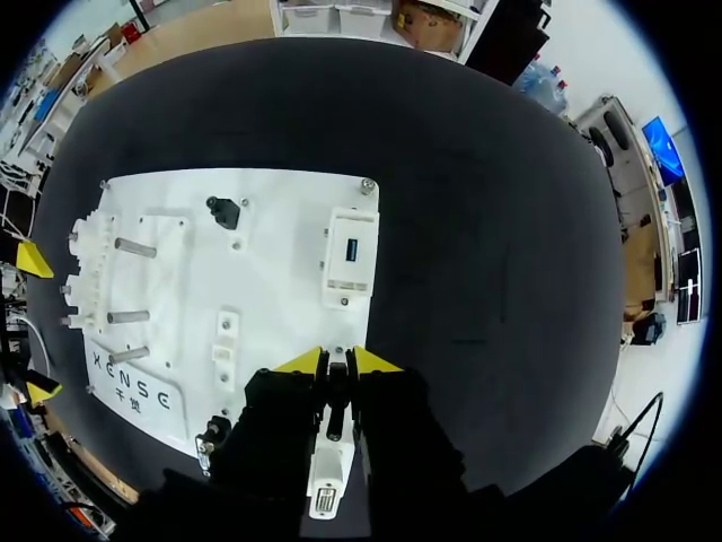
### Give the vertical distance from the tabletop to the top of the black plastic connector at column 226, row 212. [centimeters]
Around 5.2 cm

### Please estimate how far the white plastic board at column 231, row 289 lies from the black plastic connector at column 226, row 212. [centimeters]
Around 5.3 cm

